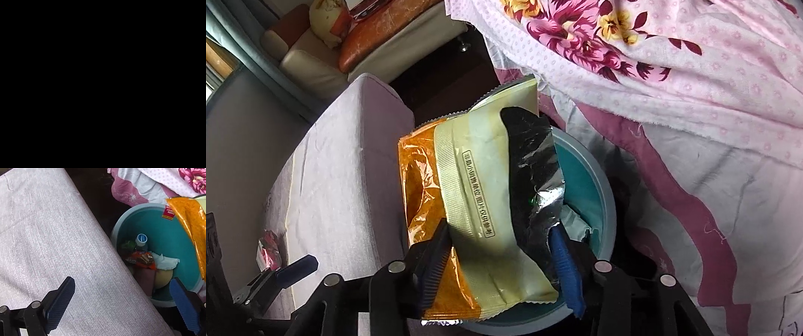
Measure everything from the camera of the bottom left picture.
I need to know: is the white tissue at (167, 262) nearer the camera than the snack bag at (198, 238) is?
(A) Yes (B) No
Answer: (B) No
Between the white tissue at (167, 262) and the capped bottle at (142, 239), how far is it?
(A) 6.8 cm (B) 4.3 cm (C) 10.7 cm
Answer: (C) 10.7 cm
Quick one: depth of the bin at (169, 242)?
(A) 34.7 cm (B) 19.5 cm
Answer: (A) 34.7 cm
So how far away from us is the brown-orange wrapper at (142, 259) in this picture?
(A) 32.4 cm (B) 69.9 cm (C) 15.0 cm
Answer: (A) 32.4 cm
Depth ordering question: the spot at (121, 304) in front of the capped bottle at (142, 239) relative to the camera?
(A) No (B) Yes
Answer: (B) Yes
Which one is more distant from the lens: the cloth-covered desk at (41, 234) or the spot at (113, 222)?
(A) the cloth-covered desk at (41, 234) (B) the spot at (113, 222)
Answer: (B) the spot at (113, 222)
